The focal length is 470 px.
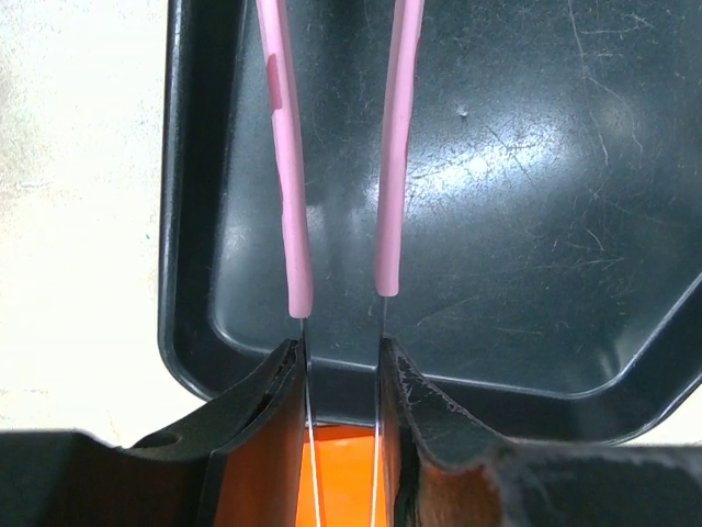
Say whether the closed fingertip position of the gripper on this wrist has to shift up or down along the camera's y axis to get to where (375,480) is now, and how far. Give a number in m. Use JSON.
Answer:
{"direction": "down", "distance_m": 0.105}

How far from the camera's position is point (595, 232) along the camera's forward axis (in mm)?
190

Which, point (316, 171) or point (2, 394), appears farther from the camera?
point (2, 394)

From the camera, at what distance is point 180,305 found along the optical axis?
0.597 ft

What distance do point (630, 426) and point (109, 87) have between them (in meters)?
0.274

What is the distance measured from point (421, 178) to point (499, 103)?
0.037 meters

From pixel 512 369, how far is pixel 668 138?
4.94 inches

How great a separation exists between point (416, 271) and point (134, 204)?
4.50 inches

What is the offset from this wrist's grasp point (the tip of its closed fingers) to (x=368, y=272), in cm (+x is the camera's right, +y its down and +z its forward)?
(0.9, -2.2, 5.2)

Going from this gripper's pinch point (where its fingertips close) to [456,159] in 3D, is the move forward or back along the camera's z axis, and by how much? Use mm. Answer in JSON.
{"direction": "forward", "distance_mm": 24}

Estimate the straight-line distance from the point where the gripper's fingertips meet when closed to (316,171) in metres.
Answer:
0.066

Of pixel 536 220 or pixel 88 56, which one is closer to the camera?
pixel 88 56

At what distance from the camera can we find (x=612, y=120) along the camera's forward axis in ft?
0.538

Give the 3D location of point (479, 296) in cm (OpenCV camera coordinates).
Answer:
(5.8, 1.5, 20.9)

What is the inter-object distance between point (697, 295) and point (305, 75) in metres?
0.196

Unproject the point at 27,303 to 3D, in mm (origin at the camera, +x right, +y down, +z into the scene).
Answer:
(-139, 17, 206)

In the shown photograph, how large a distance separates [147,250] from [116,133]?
4.8cm

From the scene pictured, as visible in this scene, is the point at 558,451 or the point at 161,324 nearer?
the point at 558,451

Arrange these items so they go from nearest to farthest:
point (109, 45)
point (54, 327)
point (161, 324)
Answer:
point (109, 45) < point (161, 324) < point (54, 327)

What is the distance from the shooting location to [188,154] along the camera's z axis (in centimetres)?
14.7

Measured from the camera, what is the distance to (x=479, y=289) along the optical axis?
206 mm

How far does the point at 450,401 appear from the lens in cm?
9.3

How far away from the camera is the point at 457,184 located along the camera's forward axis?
0.178 metres

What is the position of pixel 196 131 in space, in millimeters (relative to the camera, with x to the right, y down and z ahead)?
(-47, -41, 147)

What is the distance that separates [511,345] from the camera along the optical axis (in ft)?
0.743

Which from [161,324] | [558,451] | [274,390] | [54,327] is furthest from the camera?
[54,327]

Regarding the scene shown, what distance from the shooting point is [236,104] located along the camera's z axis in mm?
159
